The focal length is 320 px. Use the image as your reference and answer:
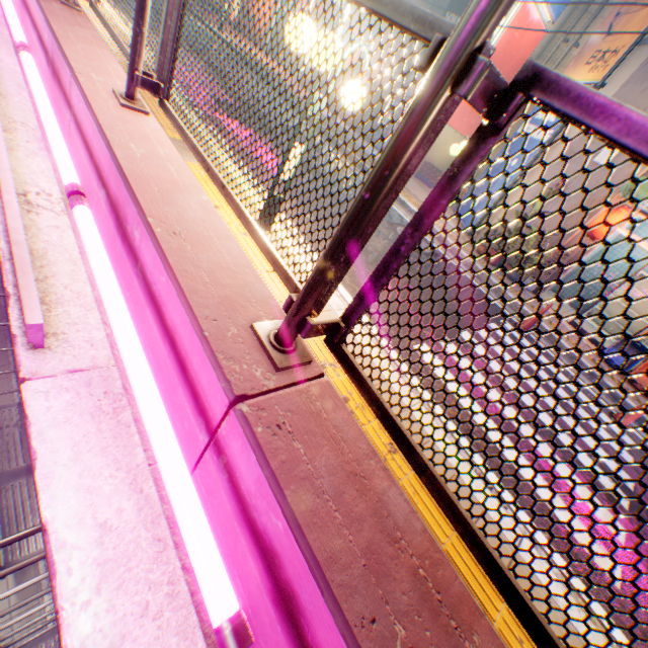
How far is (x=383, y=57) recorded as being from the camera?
15133 millimetres

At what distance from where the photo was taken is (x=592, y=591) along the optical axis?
120 inches

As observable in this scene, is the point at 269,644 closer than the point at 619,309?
Yes

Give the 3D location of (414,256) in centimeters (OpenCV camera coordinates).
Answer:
(208, -155, 745)

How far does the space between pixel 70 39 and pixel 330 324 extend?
12.4ft

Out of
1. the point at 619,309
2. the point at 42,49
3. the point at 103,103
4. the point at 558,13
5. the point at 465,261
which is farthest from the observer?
the point at 558,13

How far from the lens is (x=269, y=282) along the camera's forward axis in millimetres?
3572

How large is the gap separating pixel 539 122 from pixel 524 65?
488 inches

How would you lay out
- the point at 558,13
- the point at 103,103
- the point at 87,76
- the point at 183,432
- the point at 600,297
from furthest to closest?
the point at 558,13 → the point at 87,76 → the point at 103,103 → the point at 183,432 → the point at 600,297

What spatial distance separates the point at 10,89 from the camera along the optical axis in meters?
3.32

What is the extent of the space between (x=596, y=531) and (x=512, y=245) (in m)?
8.14

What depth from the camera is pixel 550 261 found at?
9.41 m

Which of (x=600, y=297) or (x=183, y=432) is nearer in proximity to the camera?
(x=600, y=297)

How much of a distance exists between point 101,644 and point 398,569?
1.09 m

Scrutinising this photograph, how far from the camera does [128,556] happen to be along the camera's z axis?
52.7 inches

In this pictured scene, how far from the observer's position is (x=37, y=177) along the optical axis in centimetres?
262

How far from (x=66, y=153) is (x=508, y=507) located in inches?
187

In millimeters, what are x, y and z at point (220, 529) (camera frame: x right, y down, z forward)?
(-439, 866, 1369)

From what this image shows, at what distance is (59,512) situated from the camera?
1.33 meters

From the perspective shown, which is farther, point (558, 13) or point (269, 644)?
point (558, 13)

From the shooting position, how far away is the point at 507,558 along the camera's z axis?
2.56 m

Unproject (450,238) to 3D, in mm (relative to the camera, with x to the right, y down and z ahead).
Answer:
(3723, -2527, 9570)

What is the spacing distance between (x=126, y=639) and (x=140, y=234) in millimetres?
1731
